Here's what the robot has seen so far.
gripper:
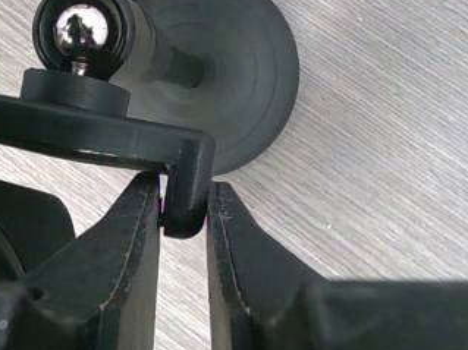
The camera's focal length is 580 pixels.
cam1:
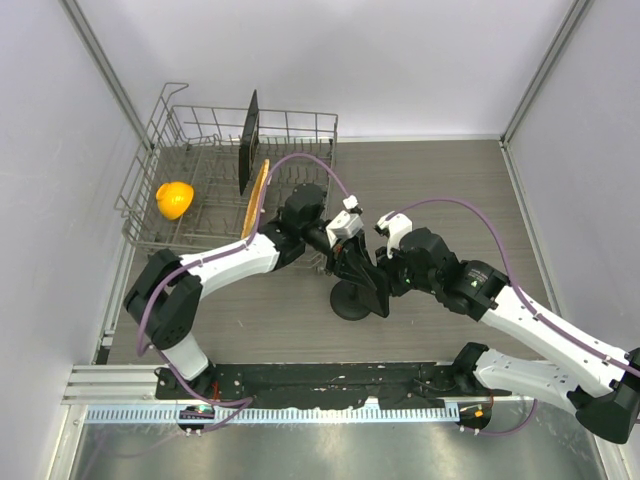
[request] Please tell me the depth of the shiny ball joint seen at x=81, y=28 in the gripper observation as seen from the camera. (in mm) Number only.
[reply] 139
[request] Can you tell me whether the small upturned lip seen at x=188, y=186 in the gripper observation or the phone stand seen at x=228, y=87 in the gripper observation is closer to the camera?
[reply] small upturned lip
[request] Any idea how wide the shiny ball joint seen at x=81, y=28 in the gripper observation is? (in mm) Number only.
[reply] 13
